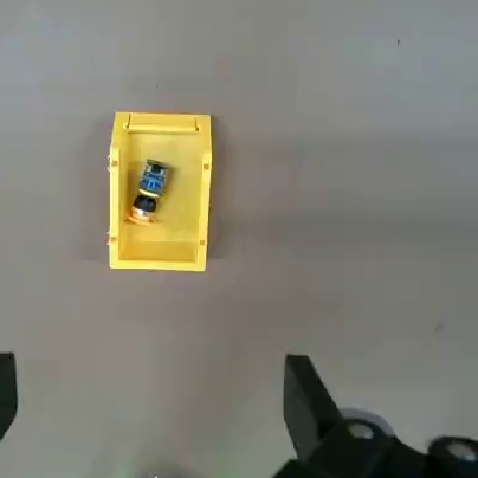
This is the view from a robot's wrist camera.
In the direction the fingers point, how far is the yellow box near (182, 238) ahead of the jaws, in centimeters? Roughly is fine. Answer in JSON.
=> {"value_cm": 45}
